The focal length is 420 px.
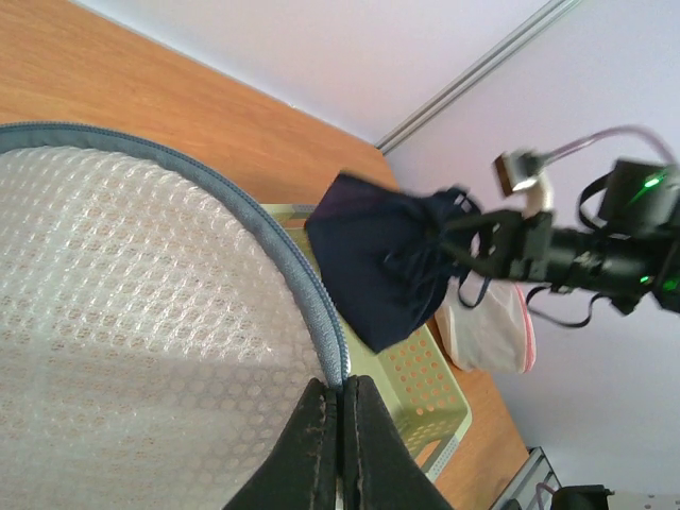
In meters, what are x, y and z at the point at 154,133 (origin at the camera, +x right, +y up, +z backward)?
(-0.203, 0.132, -0.461)

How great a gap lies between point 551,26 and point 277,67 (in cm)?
54.7

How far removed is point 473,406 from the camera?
2.242 feet

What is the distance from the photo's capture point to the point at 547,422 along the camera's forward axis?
75.5cm

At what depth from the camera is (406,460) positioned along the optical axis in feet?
0.20

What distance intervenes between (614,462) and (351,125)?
2.594 ft

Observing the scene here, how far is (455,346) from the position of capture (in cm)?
66.3

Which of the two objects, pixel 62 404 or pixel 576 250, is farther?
pixel 576 250

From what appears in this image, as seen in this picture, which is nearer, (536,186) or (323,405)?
(323,405)

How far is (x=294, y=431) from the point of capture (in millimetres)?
68

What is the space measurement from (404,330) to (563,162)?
0.57 metres

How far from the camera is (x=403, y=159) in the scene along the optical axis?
982mm

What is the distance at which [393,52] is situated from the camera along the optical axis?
75.7cm

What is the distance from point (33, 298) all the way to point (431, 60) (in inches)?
33.17

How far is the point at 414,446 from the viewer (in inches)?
17.37

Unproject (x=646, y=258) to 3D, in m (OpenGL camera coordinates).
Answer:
(0.270, -0.006, -0.358)

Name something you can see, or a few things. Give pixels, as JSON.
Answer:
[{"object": "grey zip band", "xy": [309, 287]}]

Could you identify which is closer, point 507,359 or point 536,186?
point 536,186
